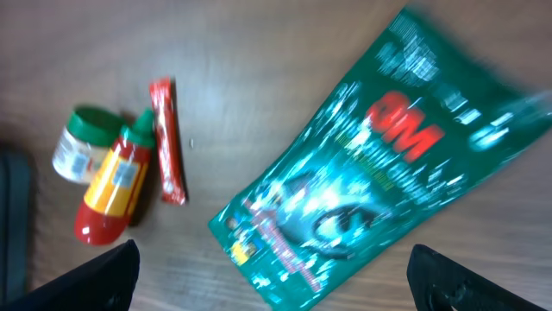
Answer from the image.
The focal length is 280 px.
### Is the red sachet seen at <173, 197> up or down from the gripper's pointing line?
down

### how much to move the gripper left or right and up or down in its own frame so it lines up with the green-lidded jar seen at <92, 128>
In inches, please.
8.4 left and 1.4 down

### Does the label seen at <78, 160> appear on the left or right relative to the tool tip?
left

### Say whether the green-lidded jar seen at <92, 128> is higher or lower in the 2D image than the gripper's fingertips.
higher

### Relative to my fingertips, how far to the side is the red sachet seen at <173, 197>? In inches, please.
4.8 left

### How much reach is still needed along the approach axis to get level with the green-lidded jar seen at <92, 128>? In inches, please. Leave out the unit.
9.3

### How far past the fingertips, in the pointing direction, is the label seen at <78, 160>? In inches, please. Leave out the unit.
9.0

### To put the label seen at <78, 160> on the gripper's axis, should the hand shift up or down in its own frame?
down

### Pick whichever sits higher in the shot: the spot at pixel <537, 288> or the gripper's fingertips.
the gripper's fingertips

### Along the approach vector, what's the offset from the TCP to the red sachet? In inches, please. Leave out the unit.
8.4

